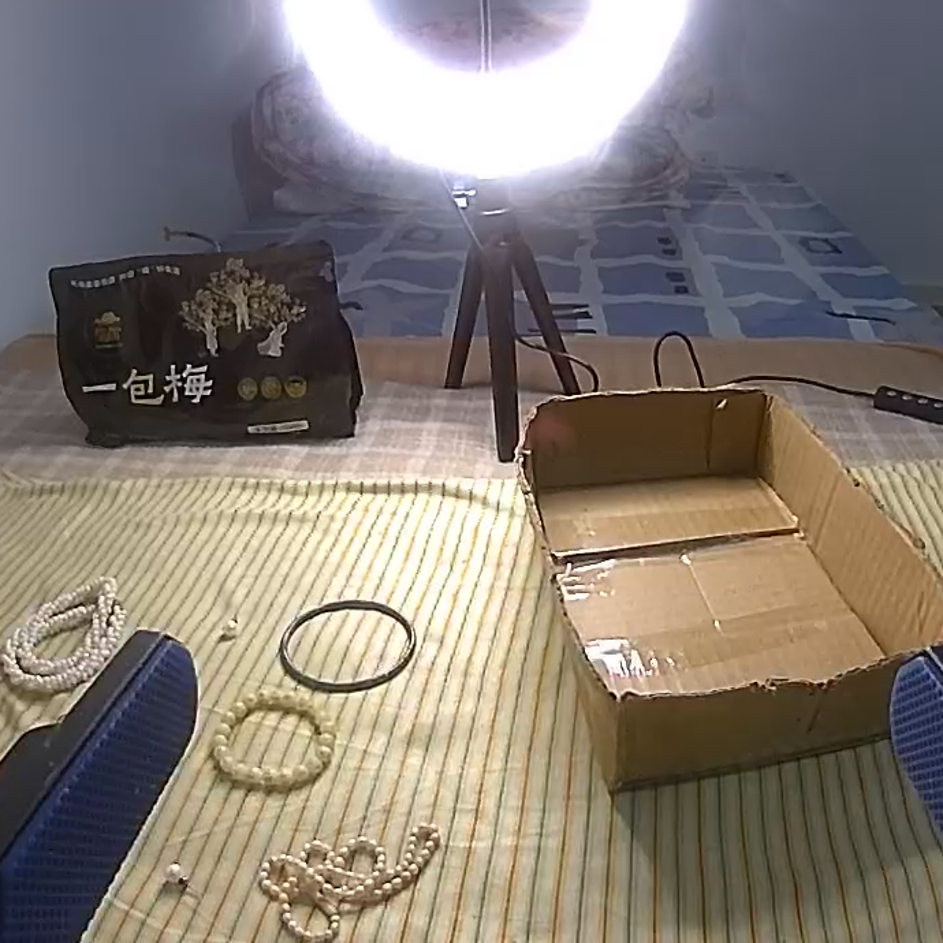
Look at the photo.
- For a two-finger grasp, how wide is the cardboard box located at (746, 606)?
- 0.181 meters.
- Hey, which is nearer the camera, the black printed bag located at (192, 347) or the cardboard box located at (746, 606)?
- The cardboard box.
